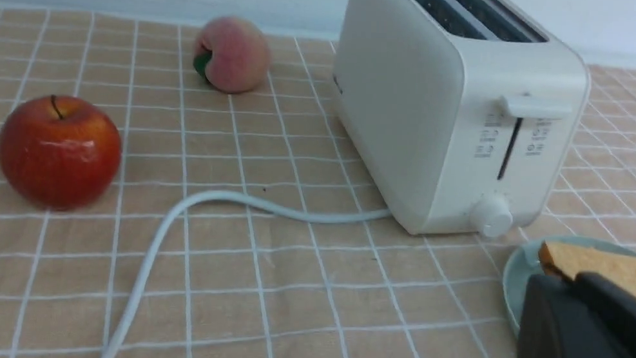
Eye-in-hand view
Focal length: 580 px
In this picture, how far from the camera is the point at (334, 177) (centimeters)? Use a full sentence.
Relative to the camera, the point at (334, 177) sits at a depth of 52.4 cm.
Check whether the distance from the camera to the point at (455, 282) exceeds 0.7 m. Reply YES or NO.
NO
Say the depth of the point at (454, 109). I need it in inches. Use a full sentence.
Seen from the camera, the point at (454, 109) lies at a depth of 15.3 in.
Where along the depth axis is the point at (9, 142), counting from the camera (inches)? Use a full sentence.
From the lens, the point at (9, 142) is about 15.4 in away.
